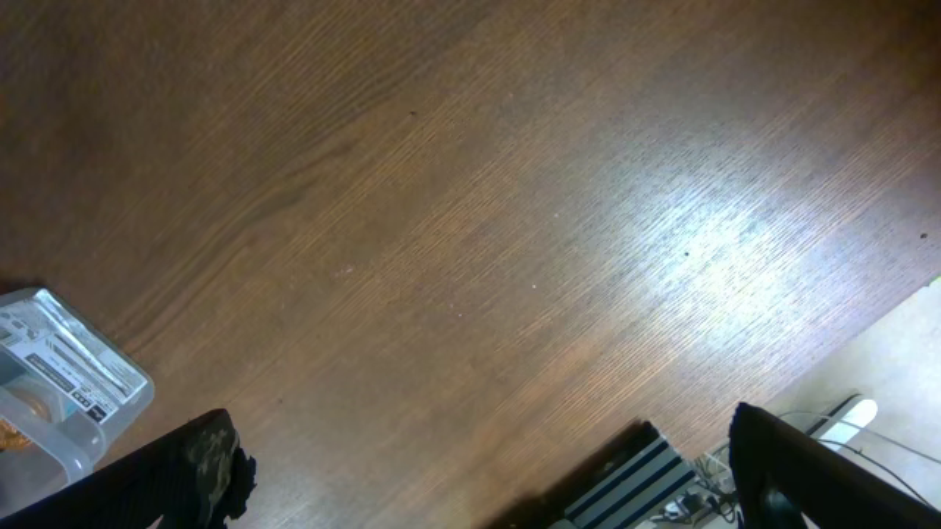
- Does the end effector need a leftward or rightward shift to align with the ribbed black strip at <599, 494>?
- right
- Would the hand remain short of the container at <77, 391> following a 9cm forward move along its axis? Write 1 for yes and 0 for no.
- 1
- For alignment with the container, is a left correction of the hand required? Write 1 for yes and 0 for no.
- 1
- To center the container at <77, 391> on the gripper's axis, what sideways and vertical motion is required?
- left 23.9cm / down 12.1cm
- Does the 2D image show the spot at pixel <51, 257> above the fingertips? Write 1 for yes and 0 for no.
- 1
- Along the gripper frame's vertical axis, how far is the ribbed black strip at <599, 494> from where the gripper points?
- down 26.8cm
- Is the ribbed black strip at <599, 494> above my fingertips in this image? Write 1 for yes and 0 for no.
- 0
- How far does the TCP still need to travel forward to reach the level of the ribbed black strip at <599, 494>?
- 20.8cm
